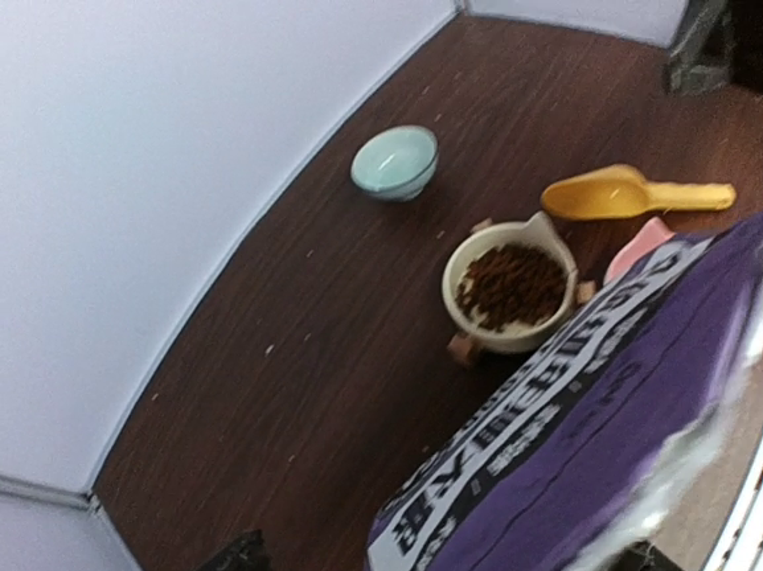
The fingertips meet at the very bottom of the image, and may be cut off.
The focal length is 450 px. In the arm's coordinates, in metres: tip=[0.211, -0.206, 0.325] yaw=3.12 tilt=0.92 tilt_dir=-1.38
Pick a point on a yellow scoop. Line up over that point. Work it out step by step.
Yellow scoop: pixel (610, 192)
Where the gripper would land: (530, 542)
Offset right in the image ≈ 0.121 m
Offset up in the image ≈ 0.340 m
Image right, in the arm's axes = (cos(yaw), sin(yaw)) = (cos(3.12), sin(3.12)) = (-1.000, 0.022)
Image up, in the arm's axes = (-sin(yaw), cos(yaw)) = (-0.022, -1.000)
Move = offset right * image right + offset up * image up = 0.121 * (-1.000, 0.022) + 0.340 * (-0.022, -1.000) = (-0.128, -0.337) m
New position = tip + move = (0.211, -0.206) + (-0.128, -0.337) = (0.083, -0.543) m
Distance to move = sqrt((-0.128)^2 + (-0.337)^2) = 0.360 m
Already lined up (within 0.02 m)? 0.360 >= 0.02, so no
